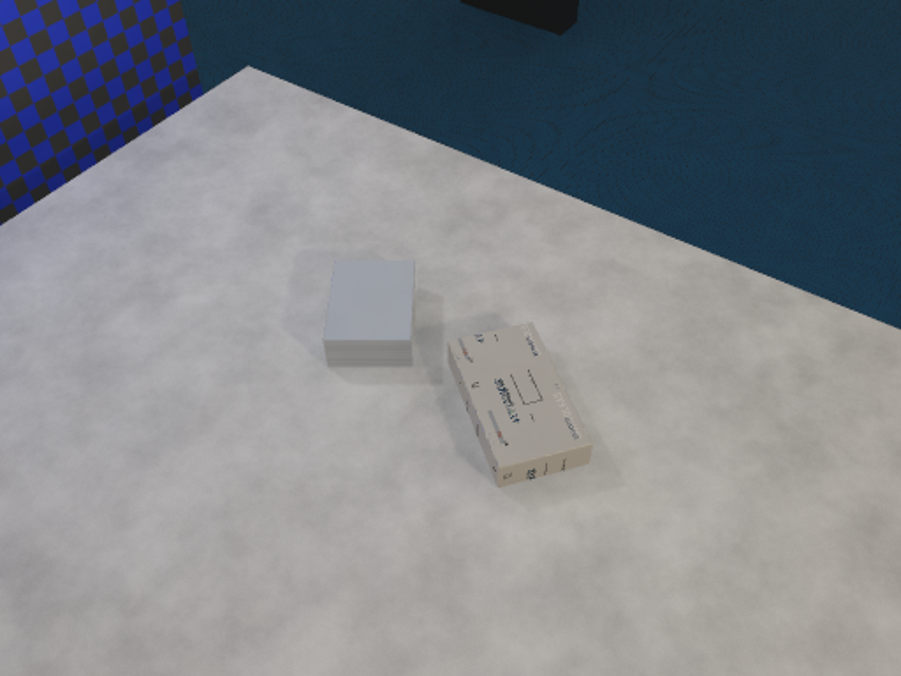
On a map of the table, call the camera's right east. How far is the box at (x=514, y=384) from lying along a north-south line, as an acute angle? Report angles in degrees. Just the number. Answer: 16
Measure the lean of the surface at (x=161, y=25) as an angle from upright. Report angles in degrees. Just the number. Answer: 0
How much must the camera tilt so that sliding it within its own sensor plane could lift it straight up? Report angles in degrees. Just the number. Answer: 48
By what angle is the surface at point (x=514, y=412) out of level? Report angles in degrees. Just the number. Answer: 0
